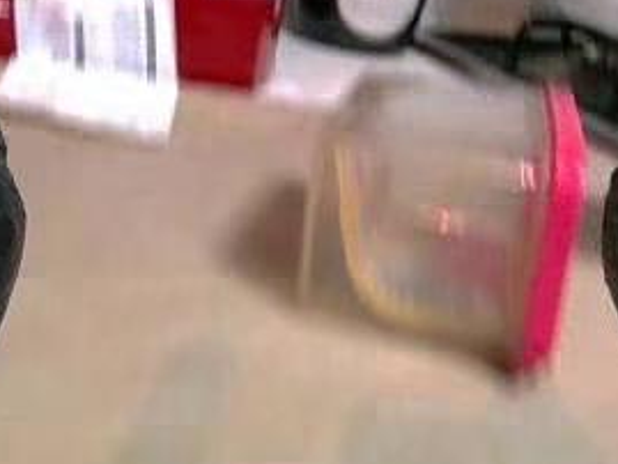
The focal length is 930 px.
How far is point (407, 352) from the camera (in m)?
0.226
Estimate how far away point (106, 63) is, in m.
0.422
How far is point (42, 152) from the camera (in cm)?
32.7
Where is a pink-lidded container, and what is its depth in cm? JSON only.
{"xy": [446, 184], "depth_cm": 22.9}
